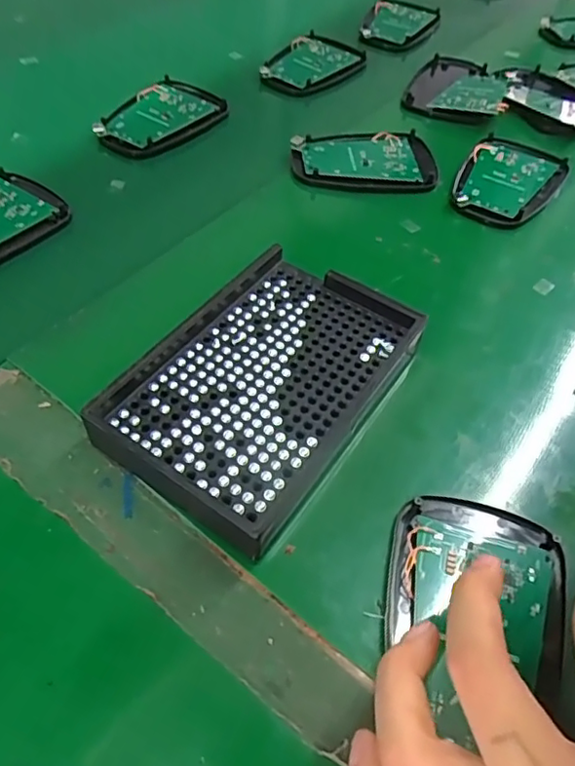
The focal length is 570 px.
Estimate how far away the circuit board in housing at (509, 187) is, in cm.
37.7
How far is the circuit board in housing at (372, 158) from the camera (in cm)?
38.3
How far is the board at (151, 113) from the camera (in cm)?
40.7
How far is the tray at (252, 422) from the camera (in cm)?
25.8
